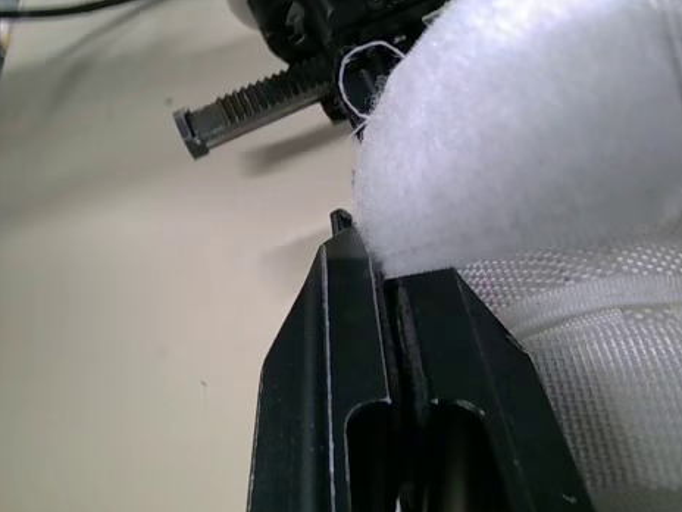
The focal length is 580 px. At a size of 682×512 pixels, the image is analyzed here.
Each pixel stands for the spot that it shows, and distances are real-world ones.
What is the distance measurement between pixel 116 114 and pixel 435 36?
0.186 m

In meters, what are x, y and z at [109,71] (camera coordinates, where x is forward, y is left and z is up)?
(0.237, 0.098, 0.078)

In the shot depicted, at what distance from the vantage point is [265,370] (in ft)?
0.222

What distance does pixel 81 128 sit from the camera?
223mm

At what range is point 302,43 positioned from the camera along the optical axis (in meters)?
0.155

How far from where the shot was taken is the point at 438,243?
0.073 m

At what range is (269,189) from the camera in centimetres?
19.7

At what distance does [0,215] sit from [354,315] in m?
0.191

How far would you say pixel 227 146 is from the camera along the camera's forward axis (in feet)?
0.683

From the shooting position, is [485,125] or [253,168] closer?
[485,125]

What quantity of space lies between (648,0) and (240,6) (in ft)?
0.372

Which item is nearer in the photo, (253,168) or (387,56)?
(387,56)

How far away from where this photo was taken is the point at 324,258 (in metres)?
0.075

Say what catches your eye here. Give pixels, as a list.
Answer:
- fuzzy white strap [548, 90]

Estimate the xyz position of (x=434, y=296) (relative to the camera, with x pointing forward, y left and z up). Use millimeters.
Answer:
(70, -11, -5)

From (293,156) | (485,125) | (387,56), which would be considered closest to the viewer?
(485,125)

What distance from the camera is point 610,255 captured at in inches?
3.48
